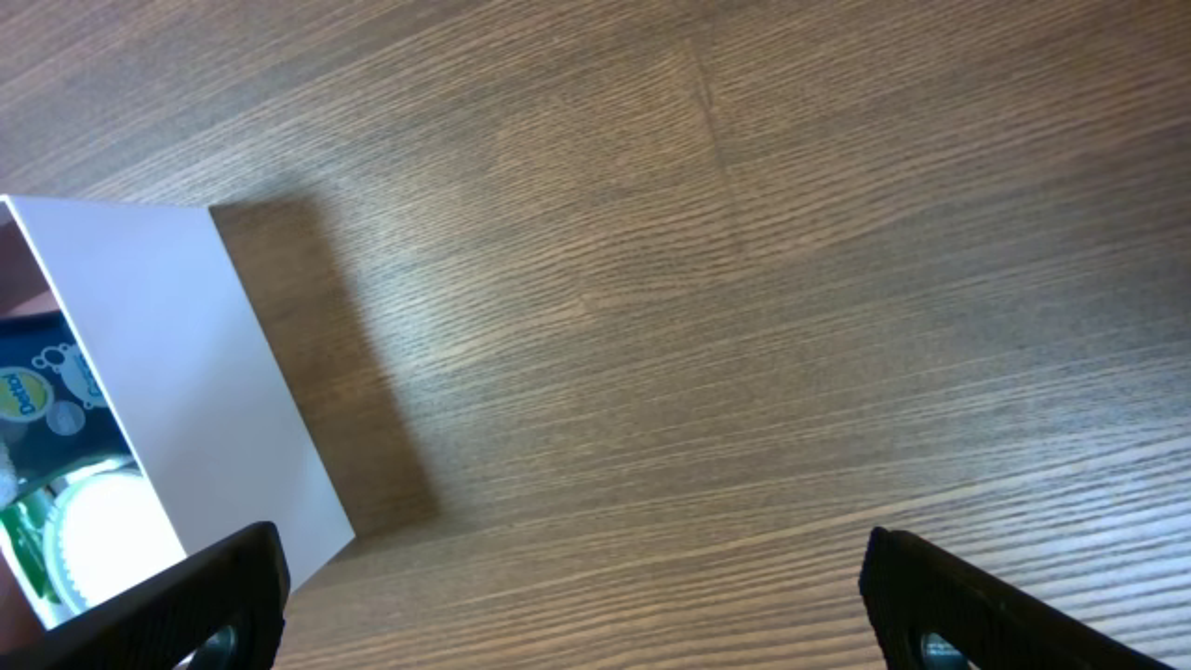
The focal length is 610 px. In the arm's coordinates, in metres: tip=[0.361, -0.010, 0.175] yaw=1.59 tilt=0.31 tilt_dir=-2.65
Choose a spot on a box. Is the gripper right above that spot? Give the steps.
Box: pixel (142, 281)
Going straight down, the gripper lands at: (651, 348)
Gap right in the image: about -0.212 m
Gap up in the image: about 0.032 m
Image right, in the arm's axes = (cos(yaw), sin(yaw)) = (cos(1.59), sin(1.59)) = (-0.019, 1.000)
Image up, in the arm's axes = (-sin(yaw), cos(yaw)) = (-1.000, -0.019)
Move = gap right * image right + gap up * image up = -0.212 * (-0.019, 1.000) + 0.032 * (-1.000, -0.019) = (-0.028, -0.213) m
Goal = tip + move = (0.361, -0.010) + (-0.028, -0.213) = (0.333, -0.223) m
Distance to move = sqrt((-0.028)^2 + (-0.213)^2) = 0.215 m
Lined up (within 0.02 m)? 0.215 >= 0.02, so no
